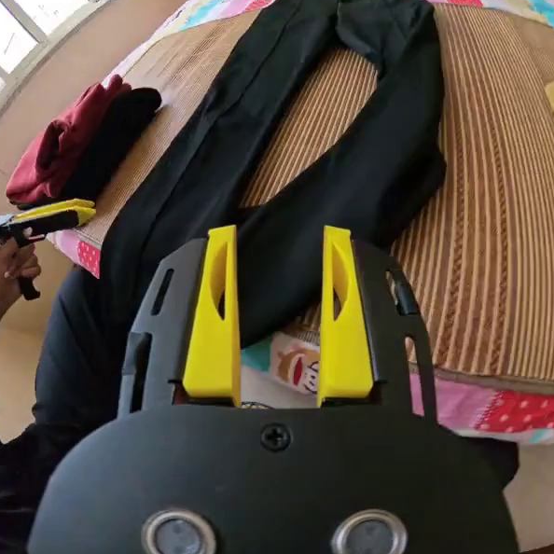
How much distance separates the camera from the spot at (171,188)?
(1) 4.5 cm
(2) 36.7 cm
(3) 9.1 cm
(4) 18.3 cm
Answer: 2
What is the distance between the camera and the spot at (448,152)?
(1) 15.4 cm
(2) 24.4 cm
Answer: 2
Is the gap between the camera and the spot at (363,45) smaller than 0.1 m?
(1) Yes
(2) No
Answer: 2
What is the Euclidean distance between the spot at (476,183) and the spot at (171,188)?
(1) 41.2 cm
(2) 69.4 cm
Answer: 1
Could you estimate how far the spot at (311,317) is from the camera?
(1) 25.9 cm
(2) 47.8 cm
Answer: 1
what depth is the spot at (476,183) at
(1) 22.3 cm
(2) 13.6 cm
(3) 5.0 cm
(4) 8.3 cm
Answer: 1
